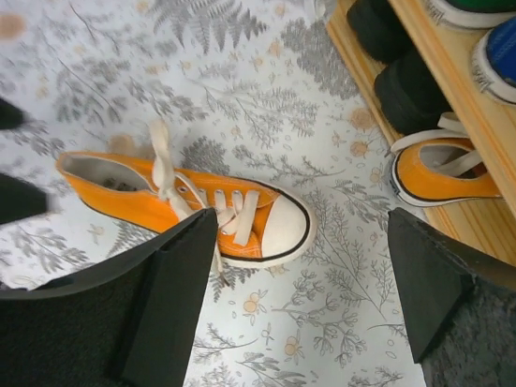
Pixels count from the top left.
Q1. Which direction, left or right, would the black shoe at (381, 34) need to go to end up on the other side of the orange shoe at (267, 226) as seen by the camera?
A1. Left

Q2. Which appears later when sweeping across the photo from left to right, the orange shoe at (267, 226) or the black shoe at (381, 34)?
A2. The black shoe

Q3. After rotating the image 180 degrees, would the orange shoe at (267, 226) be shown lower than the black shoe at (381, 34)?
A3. No

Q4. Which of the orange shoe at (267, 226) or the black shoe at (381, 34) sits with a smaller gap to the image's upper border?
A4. The black shoe

